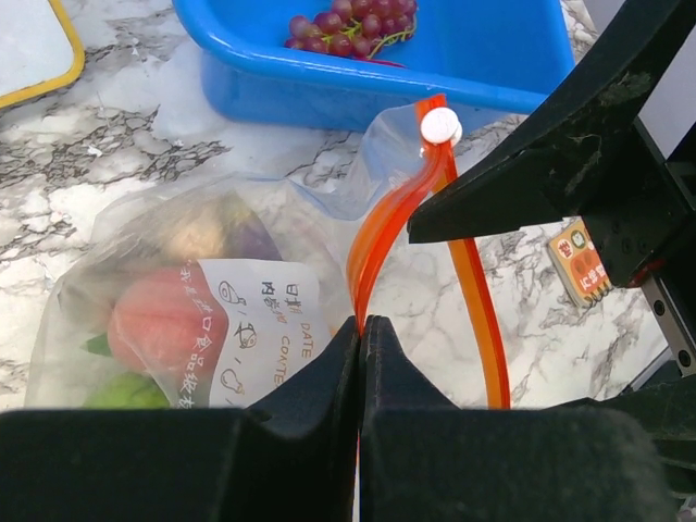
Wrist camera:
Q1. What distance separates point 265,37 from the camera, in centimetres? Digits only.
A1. 40.9

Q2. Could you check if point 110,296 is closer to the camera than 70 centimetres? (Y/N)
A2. Y

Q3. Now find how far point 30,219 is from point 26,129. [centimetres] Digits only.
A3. 6.1

